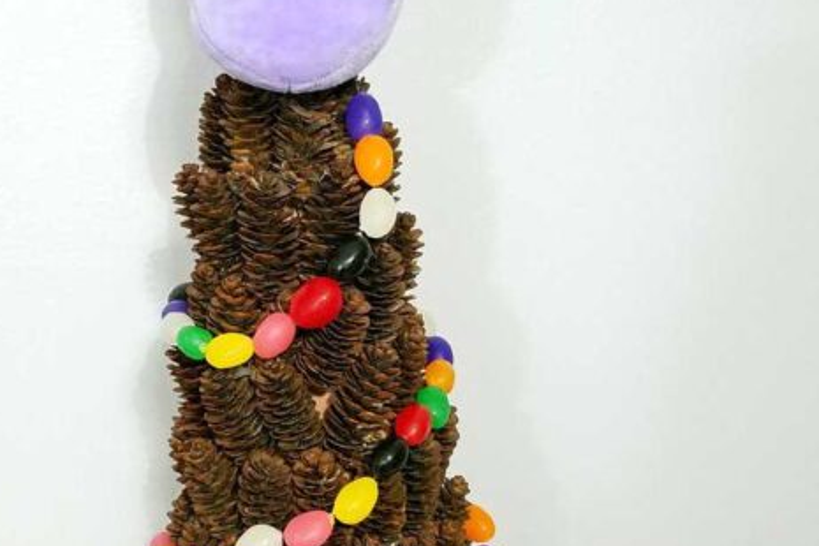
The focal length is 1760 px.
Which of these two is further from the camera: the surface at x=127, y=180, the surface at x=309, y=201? surface at x=127, y=180
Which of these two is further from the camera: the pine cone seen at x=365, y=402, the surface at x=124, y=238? surface at x=124, y=238
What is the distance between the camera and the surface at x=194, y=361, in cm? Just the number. 66.3
